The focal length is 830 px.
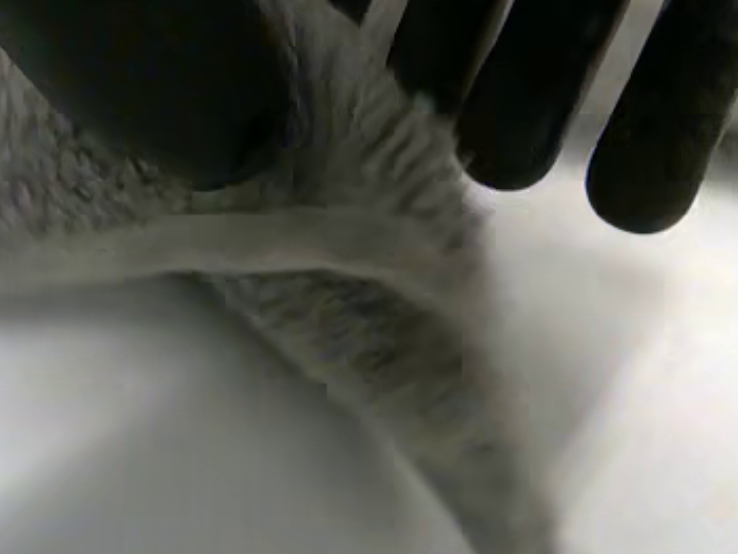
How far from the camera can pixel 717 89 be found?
0.366ft

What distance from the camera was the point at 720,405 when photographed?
0.605ft

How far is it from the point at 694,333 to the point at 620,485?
0.193 feet

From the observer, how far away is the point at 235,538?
0.126 m

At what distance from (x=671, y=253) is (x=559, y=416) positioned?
0.263 feet

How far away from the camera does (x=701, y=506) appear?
0.528 ft

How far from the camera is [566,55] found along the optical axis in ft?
0.399

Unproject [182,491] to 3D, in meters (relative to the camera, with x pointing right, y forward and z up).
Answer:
(-0.028, 0.129, -0.032)

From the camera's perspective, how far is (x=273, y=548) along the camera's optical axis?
0.416 feet

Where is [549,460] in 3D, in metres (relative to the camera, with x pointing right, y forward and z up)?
(0.034, 0.157, -0.034)

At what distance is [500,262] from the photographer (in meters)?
0.193

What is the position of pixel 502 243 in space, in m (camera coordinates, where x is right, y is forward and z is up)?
(0.032, 0.198, 0.008)

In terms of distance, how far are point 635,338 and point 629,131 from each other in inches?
3.44

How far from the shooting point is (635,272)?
0.691ft

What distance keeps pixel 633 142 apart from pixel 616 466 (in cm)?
7.3

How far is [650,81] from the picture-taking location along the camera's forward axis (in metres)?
0.114
